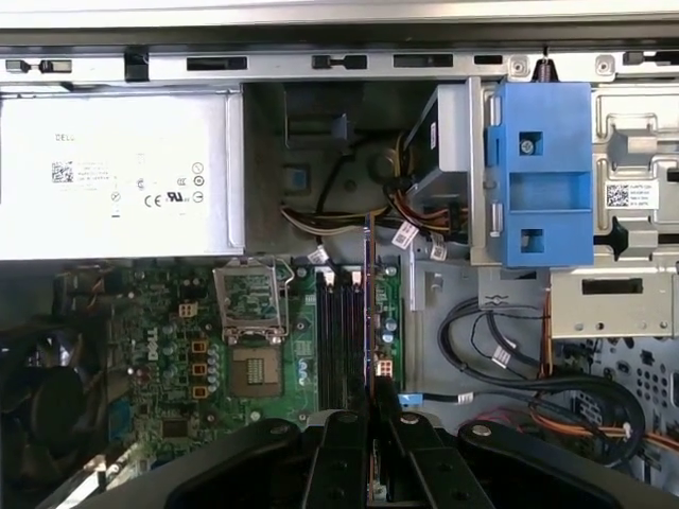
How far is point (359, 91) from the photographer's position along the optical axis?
0.195m

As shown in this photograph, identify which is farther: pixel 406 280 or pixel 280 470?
pixel 406 280

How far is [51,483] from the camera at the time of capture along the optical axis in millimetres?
235

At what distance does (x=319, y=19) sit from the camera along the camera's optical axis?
18.0 cm

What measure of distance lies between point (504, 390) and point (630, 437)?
0.092 metres

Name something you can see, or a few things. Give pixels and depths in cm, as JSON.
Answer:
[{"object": "big gray power box", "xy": [118, 176], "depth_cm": 19.6}, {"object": "blue bracket", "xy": [541, 176], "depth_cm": 18.9}, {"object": "square socket", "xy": [255, 371], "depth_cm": 33.9}]

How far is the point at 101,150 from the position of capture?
0.196 metres

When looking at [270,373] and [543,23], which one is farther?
[270,373]

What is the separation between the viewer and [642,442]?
0.861 ft

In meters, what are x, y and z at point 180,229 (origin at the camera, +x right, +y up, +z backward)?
(-0.075, 0.014, -0.196)

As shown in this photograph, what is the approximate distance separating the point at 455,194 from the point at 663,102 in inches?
4.48

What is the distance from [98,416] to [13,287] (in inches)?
4.00

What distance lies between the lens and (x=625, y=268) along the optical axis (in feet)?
0.637

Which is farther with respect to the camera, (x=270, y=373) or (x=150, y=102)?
(x=270, y=373)

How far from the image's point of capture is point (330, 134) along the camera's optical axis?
0.656 ft

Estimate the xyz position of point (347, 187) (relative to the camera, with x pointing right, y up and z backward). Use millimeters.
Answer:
(6, 59, -347)

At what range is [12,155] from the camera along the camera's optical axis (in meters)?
0.196

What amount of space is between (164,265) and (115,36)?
197 millimetres
